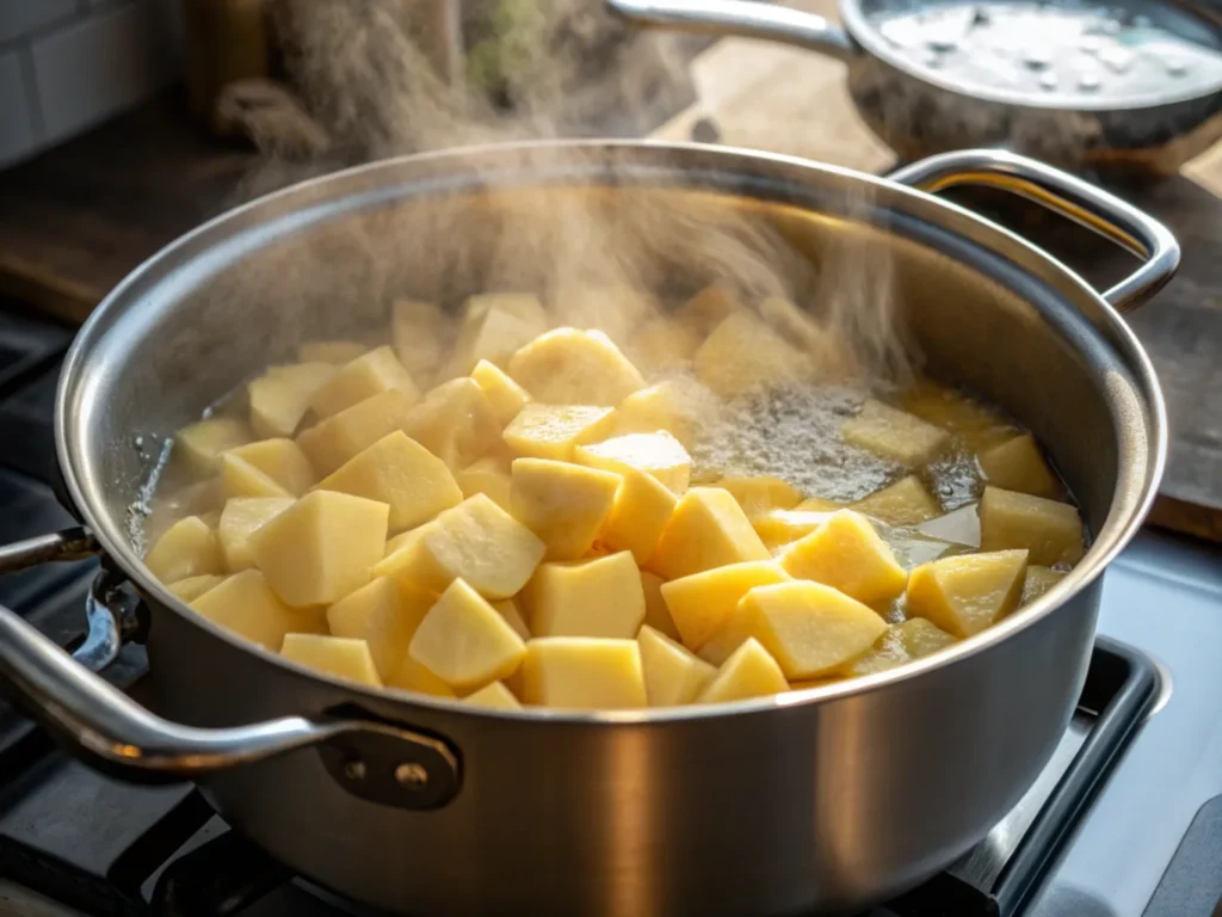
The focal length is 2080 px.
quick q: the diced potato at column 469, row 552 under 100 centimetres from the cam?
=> Yes.
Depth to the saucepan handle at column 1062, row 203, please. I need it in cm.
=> 62.5
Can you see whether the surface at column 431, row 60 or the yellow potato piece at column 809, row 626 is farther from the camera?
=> surface at column 431, row 60
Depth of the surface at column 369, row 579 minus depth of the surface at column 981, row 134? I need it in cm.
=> -25.7
